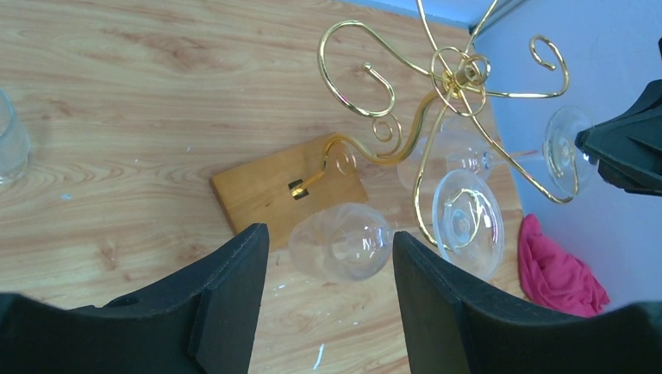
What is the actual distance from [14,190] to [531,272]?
829 millimetres

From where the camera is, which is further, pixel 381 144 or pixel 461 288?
pixel 381 144

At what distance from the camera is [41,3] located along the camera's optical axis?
1.454ft

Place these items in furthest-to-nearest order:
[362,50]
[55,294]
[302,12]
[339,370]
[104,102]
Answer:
[362,50]
[302,12]
[339,370]
[104,102]
[55,294]

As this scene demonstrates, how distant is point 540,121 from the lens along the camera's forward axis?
83.2 centimetres

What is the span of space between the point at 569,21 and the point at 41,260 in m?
0.979

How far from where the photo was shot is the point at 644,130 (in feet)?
0.945

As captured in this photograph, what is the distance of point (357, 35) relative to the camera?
2.291 feet

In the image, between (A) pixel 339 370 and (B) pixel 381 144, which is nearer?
(A) pixel 339 370

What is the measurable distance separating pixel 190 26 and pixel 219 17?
0.050 meters

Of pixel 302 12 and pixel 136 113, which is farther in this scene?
pixel 302 12

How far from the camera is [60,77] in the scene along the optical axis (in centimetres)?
43.3

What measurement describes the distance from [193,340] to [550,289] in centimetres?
80.8

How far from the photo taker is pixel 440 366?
0.084 metres

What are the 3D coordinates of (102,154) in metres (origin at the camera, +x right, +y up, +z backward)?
(-0.269, 0.038, -0.433)

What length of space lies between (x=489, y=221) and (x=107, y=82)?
0.463 metres

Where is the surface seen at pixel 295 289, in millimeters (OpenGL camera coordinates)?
(-49, -139, -505)

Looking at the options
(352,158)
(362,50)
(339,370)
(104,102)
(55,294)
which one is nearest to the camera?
(55,294)

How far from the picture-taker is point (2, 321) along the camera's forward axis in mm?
34

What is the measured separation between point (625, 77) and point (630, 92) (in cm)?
3.1

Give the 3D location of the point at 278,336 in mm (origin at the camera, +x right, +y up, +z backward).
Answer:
(-67, -193, -477)

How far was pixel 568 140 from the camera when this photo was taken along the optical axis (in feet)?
0.942

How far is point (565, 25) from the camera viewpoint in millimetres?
774
